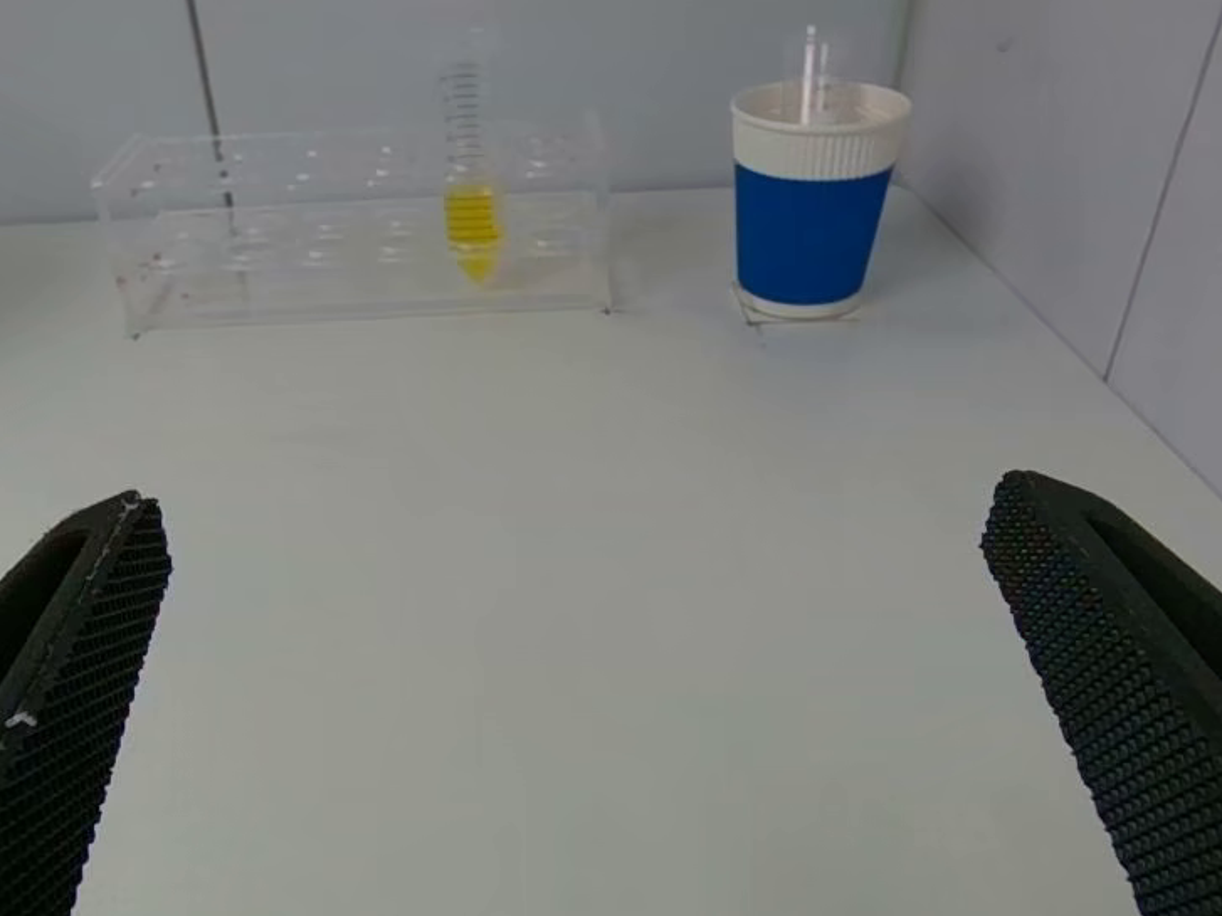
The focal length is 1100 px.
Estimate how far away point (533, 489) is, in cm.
40.7
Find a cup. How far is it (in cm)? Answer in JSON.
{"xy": [816, 167], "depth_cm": 46.0}
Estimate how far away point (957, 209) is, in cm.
59.0
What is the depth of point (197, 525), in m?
0.398
